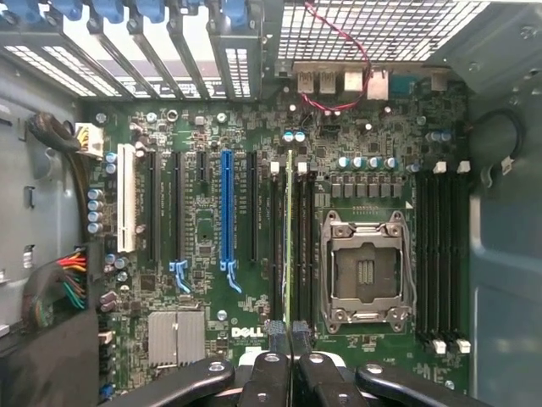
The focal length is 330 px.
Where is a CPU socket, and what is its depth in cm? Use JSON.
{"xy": [367, 287], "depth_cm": 28.0}
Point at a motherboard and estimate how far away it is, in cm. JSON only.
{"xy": [243, 216], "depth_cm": 27.9}
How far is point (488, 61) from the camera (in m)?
0.208
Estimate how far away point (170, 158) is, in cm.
27.7
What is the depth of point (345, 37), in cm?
19.9
